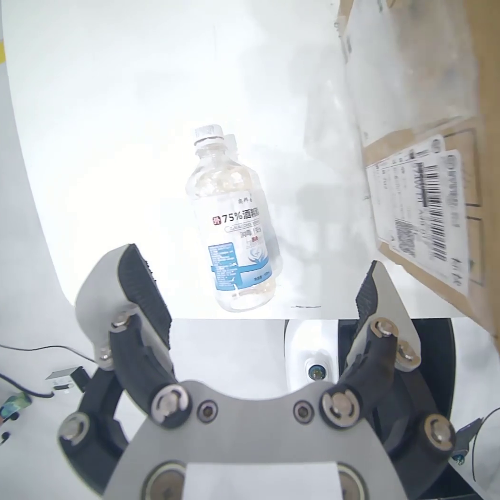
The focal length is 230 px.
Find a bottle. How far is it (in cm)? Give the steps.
Location: (220, 186)
Endpoints: (210, 125), (247, 310)
Size in pixels = √((247 - 210)² + (310 - 125)²) = 189 px
Actual size ≈ 17.7 cm
Distance from the camera = focal length · actual size / size in pixels = 230 · 17.7 / 189 = 21.5 cm
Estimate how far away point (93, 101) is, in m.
0.25
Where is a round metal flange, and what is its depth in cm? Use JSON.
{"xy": [165, 481], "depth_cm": 4.6}
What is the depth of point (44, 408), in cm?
135.8
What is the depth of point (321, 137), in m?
0.23
